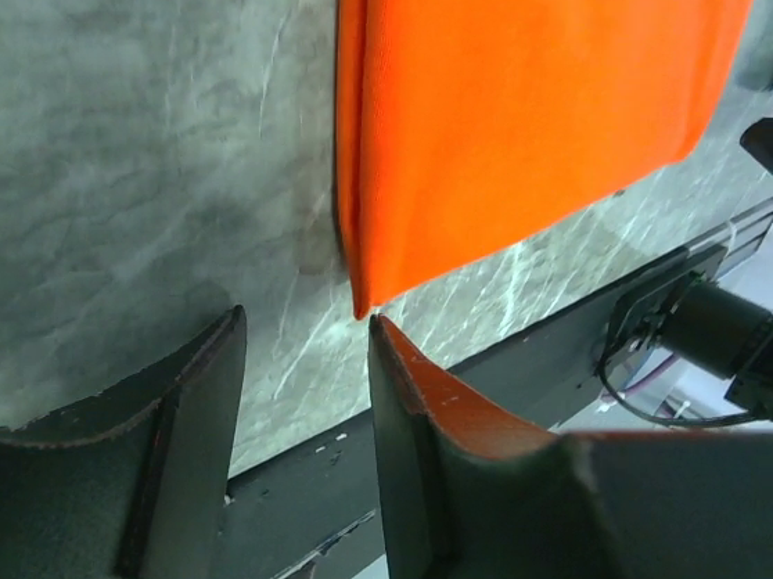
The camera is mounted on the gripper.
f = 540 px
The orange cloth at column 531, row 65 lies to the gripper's right.
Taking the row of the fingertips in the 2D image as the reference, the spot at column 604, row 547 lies below it.
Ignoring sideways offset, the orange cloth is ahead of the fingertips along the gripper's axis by 74 millimetres.
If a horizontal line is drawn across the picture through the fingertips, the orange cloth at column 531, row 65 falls above it.
